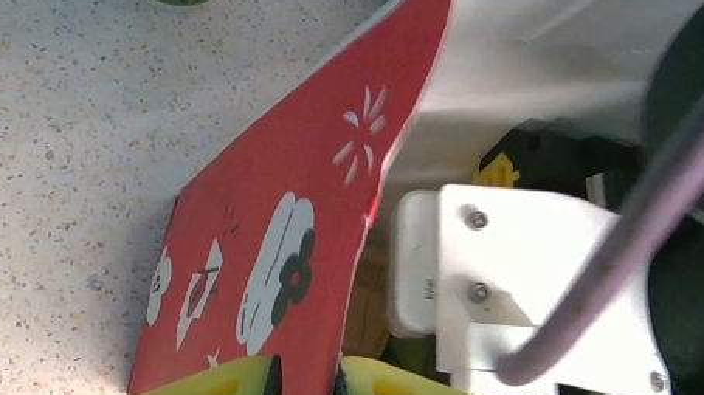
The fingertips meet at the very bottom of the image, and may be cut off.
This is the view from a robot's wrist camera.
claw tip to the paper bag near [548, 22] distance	0.097 m
